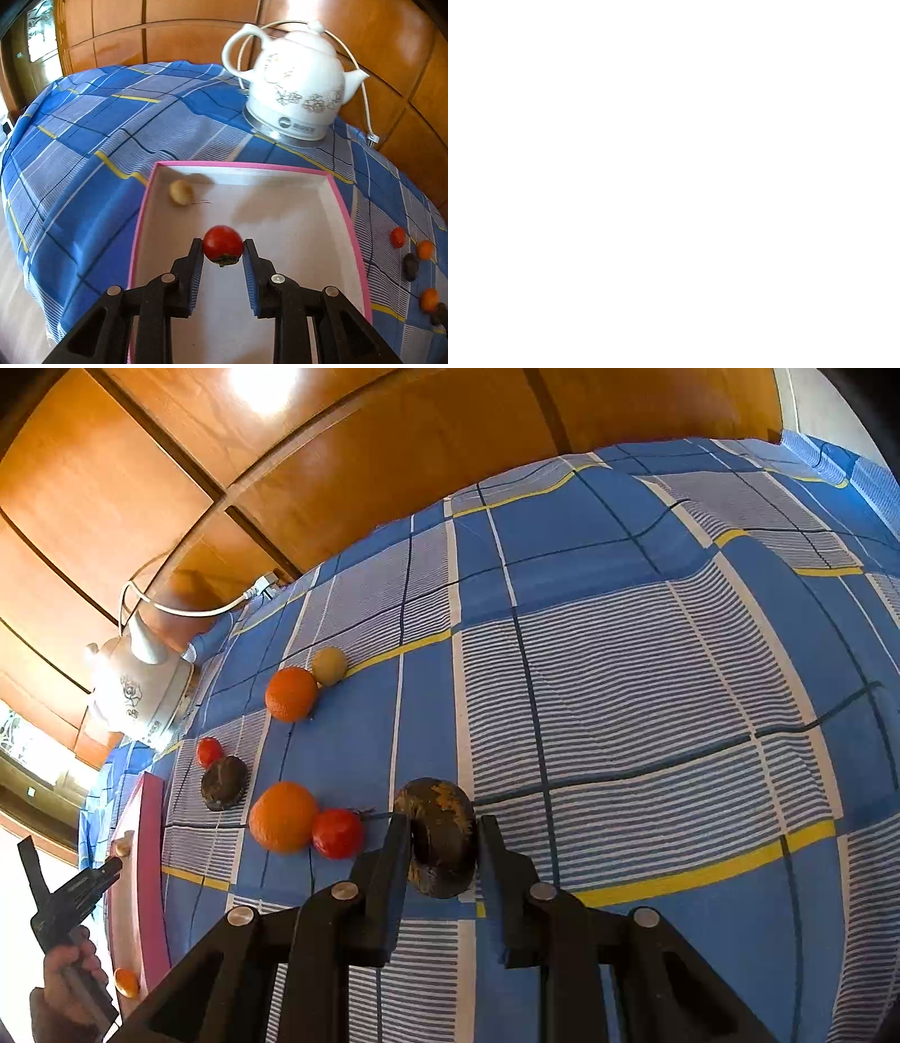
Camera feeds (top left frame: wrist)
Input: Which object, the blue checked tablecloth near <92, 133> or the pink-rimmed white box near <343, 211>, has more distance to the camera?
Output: the blue checked tablecloth
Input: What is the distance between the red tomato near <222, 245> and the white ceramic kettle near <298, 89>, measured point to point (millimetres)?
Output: 205 mm
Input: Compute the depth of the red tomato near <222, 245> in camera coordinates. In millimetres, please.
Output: 103 mm
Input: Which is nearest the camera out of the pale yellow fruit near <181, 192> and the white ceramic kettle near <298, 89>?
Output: the pale yellow fruit
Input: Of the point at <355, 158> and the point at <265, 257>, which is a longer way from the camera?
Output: the point at <355, 158>
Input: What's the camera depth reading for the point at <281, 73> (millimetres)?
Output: 195 mm
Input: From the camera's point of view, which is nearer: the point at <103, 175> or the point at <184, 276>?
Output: the point at <184, 276>
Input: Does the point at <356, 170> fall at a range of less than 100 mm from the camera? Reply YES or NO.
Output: NO
